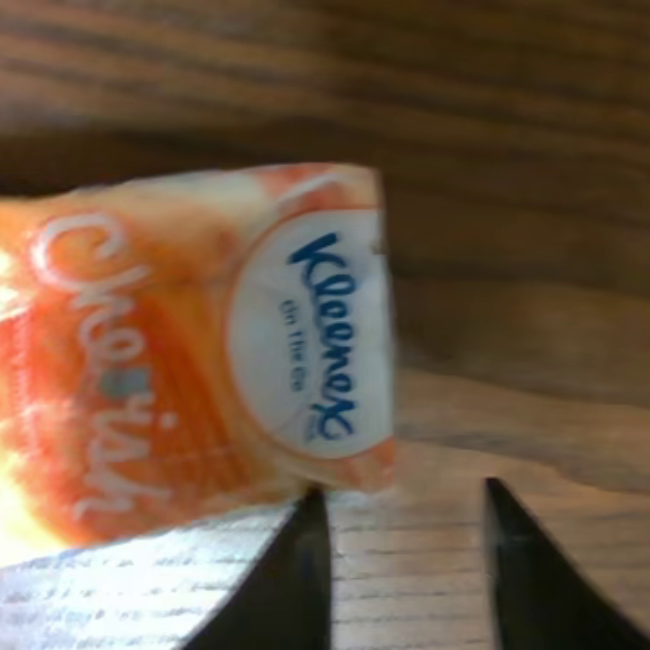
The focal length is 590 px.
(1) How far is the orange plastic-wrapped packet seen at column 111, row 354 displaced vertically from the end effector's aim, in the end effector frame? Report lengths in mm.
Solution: 36 mm up
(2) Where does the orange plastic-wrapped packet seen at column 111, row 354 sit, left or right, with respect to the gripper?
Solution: left
